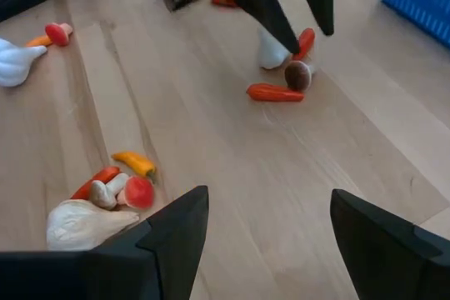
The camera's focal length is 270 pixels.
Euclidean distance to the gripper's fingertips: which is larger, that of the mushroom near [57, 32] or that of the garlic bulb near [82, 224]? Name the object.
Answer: The mushroom.
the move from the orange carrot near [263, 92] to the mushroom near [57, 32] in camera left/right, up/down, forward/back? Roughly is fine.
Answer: 27 centimetres left / 11 centimetres up / 10 centimetres forward.
